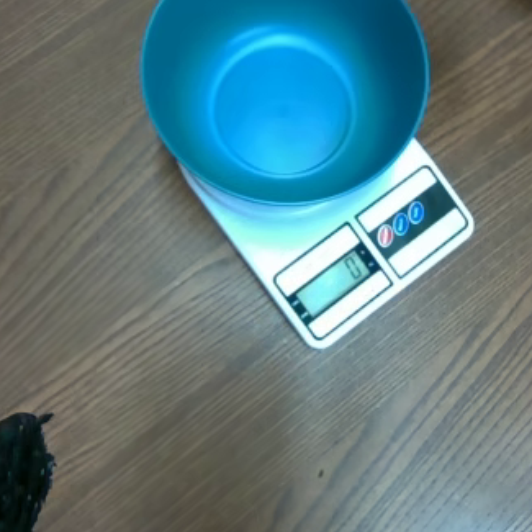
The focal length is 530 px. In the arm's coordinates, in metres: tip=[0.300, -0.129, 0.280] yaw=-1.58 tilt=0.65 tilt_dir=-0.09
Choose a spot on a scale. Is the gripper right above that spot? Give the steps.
Scale: pixel (336, 252)
Where the gripper would land: (279, 380)
Error right in the image ≈ 0.037 m
Error up in the image ≈ 0.088 m
Image right, in the arm's axes = (cos(yaw), sin(yaw)) = (cos(-1.58), sin(-1.58)) = (-0.009, -1.000)
Image up, in the arm's axes = (-sin(yaw), cos(yaw)) = (1.000, -0.009)
Move = error right × image right + error up × image up = 0.037 × (-0.009, -1.000) + 0.088 × (1.000, -0.009) = (0.088, -0.038) m
Target = tip + move = (0.300, -0.129) + (0.088, -0.038) = (0.388, -0.167) m
Length of the move = √(0.088² + (-0.038)²) = 0.096 m
Lined up (within 0.02 m)? 0.096 ≥ 0.02, so no
